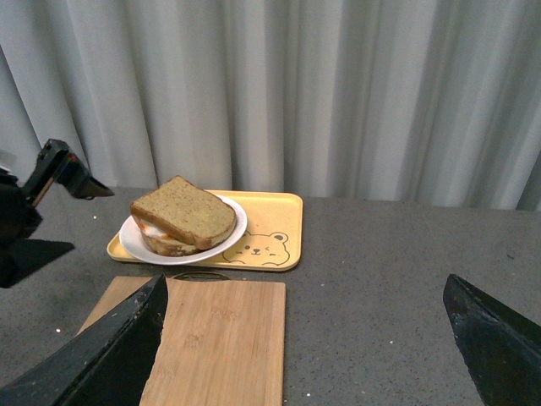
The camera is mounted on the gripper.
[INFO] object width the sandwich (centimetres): 13.6
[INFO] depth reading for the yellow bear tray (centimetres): 57.0
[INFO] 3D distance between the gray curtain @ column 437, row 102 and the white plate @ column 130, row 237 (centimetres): 59.8
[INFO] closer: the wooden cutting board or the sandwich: wooden cutting board
